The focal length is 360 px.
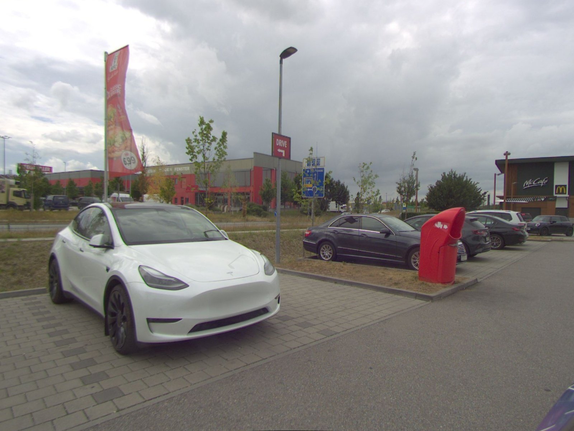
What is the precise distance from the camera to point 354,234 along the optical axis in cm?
1013

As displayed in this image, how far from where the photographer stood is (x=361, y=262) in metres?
10.5

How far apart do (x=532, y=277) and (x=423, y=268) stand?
2994 millimetres

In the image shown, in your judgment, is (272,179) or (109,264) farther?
(272,179)

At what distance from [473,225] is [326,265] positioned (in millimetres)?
5239

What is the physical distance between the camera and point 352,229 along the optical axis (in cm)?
1026

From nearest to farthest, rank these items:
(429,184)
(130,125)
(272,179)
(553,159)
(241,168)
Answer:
(130,125)
(429,184)
(553,159)
(272,179)
(241,168)

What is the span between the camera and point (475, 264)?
1010cm

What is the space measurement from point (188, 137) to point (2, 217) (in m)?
28.2

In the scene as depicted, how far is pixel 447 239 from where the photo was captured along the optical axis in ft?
22.8

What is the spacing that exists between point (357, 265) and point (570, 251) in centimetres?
987

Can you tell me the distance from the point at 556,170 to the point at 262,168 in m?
48.5

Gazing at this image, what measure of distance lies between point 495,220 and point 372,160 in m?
9.30

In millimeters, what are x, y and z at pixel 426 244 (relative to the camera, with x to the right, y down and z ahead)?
(2857, 566, 7246)

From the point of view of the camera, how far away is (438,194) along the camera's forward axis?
4417cm

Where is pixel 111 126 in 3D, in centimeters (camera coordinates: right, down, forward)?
(-569, -279, 1169)

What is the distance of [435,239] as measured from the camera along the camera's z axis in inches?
279

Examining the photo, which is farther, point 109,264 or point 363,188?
point 363,188

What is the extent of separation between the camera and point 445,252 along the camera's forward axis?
696cm

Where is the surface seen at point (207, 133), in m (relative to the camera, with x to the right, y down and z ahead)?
(-2.97, -2.93, 13.33)

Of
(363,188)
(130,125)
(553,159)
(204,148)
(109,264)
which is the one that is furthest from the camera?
(553,159)

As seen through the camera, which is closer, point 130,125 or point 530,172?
point 130,125

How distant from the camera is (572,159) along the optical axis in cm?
4905
